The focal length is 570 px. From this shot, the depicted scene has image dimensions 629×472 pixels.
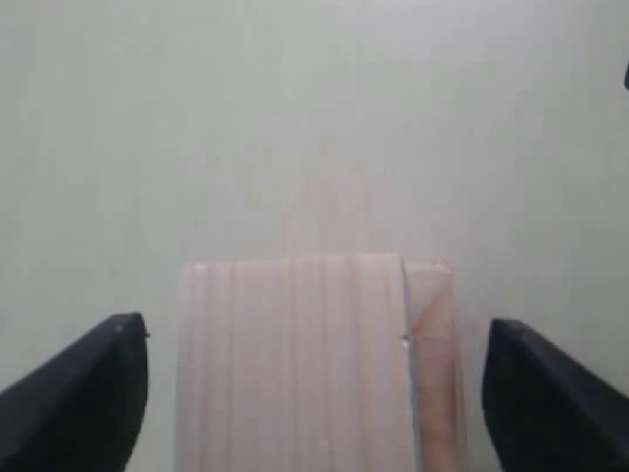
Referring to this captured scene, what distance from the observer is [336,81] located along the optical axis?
0.338 metres

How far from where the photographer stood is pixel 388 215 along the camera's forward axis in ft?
1.036

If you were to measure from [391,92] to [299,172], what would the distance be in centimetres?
7.1

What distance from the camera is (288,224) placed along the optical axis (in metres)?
0.325

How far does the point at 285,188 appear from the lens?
0.329 m

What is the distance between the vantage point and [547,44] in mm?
321

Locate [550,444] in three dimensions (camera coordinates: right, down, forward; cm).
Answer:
(3.7, 3.3, 9.4)

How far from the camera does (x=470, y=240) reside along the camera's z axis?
0.305 metres

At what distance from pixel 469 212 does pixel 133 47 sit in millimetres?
235

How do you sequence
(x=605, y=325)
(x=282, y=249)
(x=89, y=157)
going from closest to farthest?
(x=605, y=325)
(x=282, y=249)
(x=89, y=157)

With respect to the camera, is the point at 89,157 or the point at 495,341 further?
the point at 89,157

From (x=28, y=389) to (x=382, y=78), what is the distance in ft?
0.934

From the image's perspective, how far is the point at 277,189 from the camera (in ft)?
1.083

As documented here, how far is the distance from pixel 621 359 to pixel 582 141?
0.112 m

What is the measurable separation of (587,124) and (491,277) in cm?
9.8

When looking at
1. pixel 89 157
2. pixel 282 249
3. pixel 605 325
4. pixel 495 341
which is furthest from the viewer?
pixel 89 157

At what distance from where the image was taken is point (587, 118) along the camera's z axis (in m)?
0.308

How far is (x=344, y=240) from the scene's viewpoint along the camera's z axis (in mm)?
317

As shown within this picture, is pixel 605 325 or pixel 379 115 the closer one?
pixel 605 325

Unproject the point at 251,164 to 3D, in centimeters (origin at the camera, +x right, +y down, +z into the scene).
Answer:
(-3.7, -4.2, 33.7)

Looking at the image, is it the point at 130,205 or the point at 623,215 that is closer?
the point at 623,215

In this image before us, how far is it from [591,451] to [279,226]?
25.3cm

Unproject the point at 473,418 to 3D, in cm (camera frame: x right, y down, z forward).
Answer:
(7.7, 8.8, 28.6)
